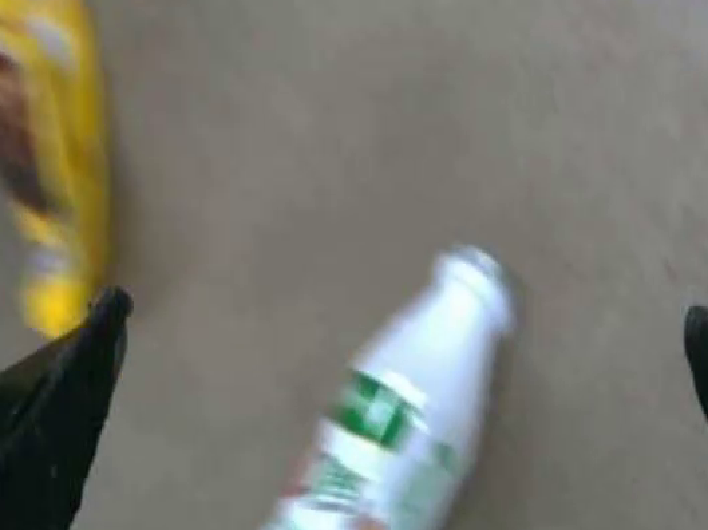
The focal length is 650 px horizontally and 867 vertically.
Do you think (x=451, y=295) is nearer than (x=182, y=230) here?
Yes

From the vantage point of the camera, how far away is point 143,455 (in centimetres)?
24.9

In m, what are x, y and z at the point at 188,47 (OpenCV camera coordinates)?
(-0.074, -0.071, 0.295)

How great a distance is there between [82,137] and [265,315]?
0.302 ft

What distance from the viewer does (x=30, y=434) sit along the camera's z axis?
0.09 m

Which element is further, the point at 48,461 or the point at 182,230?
the point at 182,230

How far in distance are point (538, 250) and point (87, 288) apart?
17.6cm

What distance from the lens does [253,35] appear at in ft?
0.97

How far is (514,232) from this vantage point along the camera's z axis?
26.4 centimetres

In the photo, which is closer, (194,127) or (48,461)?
(48,461)

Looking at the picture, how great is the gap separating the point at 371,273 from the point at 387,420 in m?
0.06

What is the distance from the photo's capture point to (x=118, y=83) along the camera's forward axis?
11.50 inches

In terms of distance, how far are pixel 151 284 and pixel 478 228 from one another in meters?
0.13

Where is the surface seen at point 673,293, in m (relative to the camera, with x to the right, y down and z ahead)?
(0.124, 0.009, 0.253)

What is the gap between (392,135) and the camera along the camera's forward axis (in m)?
0.28

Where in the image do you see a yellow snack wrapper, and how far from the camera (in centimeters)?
(18, 99), 25.4 centimeters

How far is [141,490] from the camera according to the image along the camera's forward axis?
0.25 m

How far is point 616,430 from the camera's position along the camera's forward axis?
0.790 feet

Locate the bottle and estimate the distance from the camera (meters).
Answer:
[359,501], 0.201 meters
